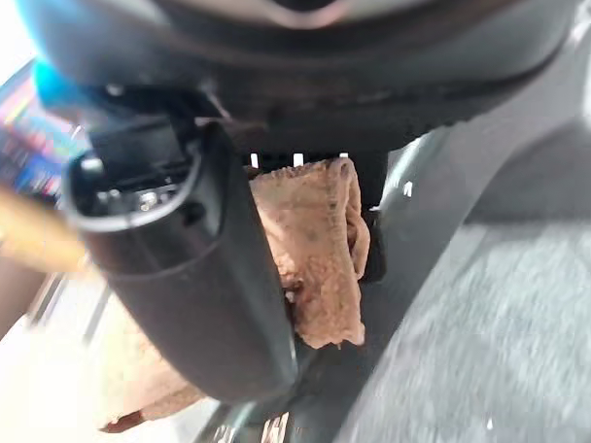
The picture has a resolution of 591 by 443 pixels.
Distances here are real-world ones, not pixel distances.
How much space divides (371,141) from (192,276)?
0.168 feet

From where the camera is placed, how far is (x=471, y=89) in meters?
0.055

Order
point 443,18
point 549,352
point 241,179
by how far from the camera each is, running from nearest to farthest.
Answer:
point 443,18
point 241,179
point 549,352

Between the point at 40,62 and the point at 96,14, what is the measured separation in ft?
0.052

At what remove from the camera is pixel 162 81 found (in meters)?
0.051

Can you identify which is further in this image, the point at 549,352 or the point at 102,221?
the point at 549,352

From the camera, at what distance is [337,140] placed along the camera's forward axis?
2.80 inches

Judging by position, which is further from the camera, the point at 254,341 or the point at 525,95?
the point at 525,95

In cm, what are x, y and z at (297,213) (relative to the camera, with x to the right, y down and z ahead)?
(0.0, -0.2, 8.6)

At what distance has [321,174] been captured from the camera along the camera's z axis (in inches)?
3.29

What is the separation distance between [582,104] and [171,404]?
8.28 inches

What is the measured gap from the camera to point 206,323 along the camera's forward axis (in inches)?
2.61

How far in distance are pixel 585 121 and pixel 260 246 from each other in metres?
0.154

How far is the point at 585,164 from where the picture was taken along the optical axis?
5.24 inches

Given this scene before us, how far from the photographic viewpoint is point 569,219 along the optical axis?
13.4 centimetres

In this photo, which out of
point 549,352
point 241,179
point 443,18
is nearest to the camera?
point 443,18

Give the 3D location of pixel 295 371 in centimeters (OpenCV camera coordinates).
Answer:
(0.0, 4.5, 8.7)

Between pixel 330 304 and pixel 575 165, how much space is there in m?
0.134

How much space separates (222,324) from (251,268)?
0.050 feet

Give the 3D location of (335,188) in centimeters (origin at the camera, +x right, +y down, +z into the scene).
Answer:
(1.1, -0.9, 8.3)

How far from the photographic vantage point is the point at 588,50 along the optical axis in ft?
0.471

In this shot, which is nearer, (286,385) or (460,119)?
(460,119)

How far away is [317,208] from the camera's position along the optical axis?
0.085 meters
